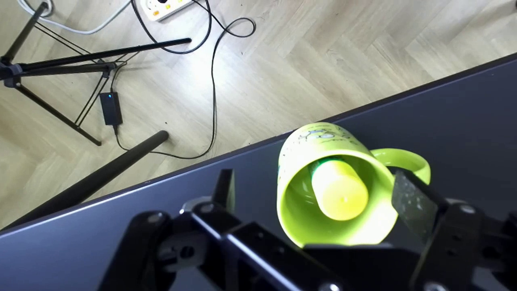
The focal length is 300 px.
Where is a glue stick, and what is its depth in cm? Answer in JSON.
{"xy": [339, 192], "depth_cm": 18.0}
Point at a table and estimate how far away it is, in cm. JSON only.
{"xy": [452, 117], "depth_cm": 28.5}
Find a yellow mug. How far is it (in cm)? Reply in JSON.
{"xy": [305, 149], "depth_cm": 22.2}
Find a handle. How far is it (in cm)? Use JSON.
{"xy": [404, 157], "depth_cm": 25.2}
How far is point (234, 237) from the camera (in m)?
0.091
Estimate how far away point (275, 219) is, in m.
0.329
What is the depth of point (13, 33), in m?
1.049
